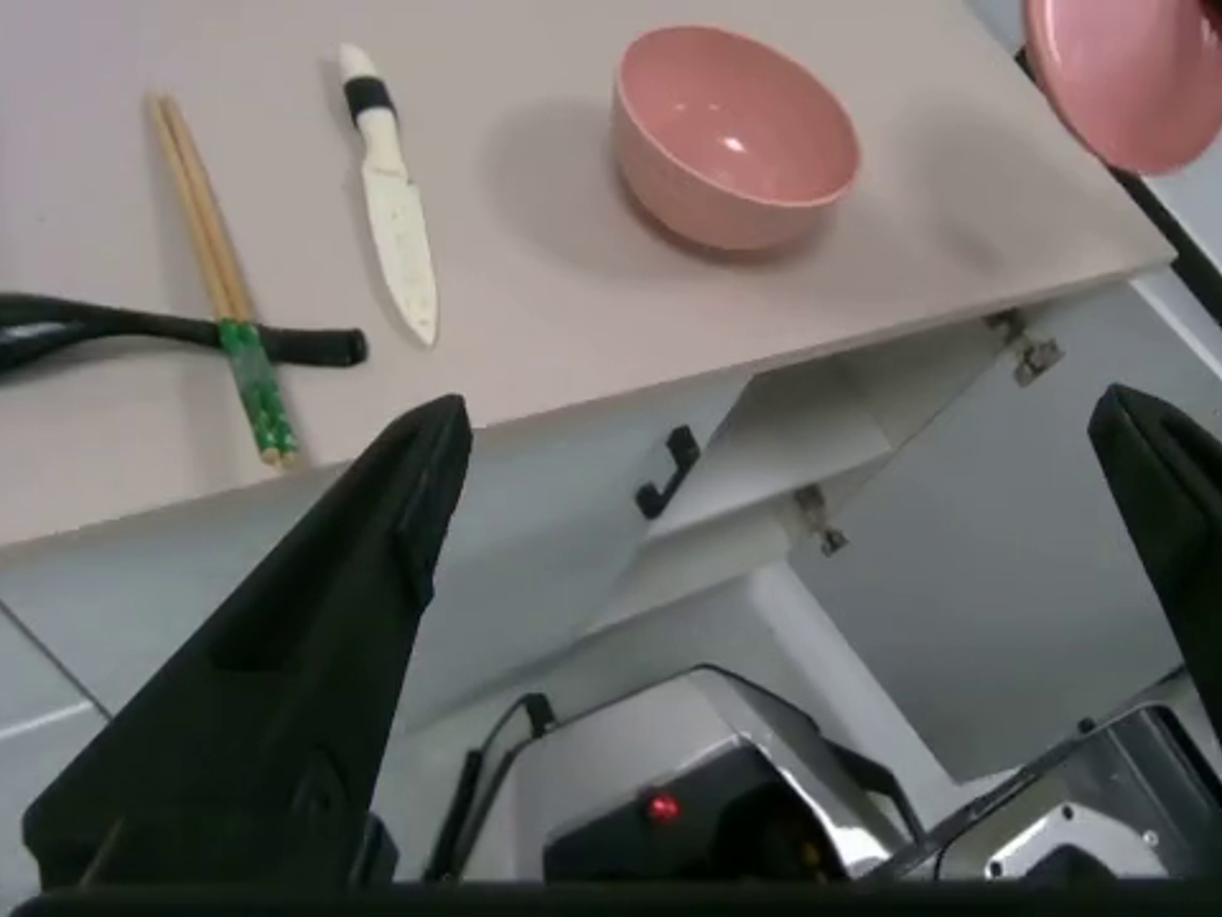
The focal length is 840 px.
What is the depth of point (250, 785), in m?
0.069
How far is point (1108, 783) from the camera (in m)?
0.479
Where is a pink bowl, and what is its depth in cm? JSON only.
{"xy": [737, 136], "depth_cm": 53.2}
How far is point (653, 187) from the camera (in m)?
0.447
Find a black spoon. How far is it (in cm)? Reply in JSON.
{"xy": [100, 324], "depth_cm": 32.4}
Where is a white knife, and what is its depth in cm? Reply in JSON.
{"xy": [385, 189], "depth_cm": 42.8}
